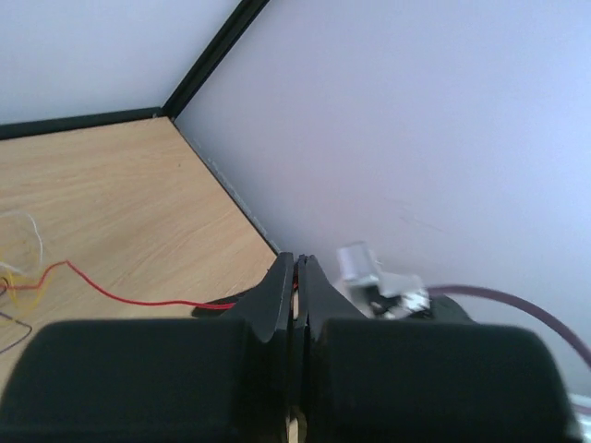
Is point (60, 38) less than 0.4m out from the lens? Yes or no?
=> no
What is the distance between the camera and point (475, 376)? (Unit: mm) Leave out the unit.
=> 31
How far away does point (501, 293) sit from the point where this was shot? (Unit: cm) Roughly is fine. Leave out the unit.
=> 68
